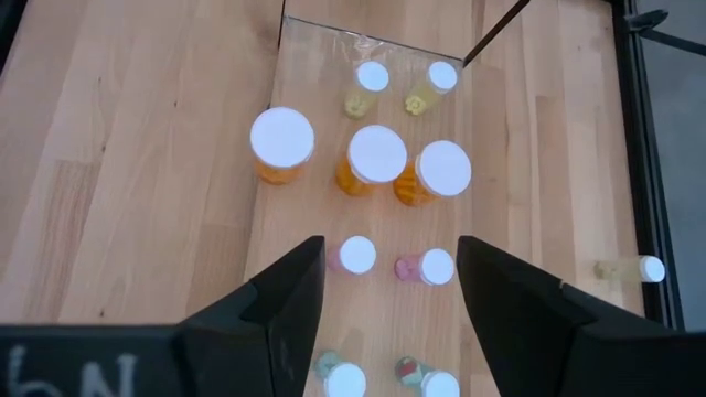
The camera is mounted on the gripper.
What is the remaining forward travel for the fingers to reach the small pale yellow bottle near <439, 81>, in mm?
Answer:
226 mm
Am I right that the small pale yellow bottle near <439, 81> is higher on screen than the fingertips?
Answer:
Yes
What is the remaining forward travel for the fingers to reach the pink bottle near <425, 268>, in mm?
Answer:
134 mm
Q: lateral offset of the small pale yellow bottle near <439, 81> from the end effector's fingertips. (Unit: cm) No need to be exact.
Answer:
6 cm right
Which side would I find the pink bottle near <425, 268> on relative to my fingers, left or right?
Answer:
Right
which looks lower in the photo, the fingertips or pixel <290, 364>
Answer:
Pixel <290, 364>
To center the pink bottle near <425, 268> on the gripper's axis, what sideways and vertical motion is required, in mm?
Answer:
43 mm right and 86 mm down
